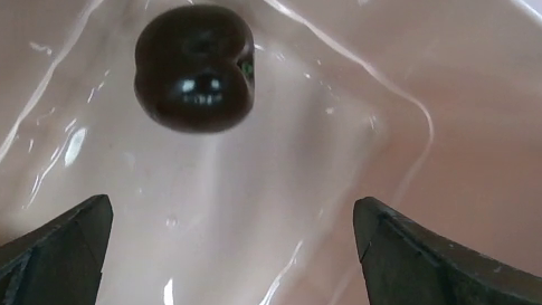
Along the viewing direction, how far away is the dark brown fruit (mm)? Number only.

199

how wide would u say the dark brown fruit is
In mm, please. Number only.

57

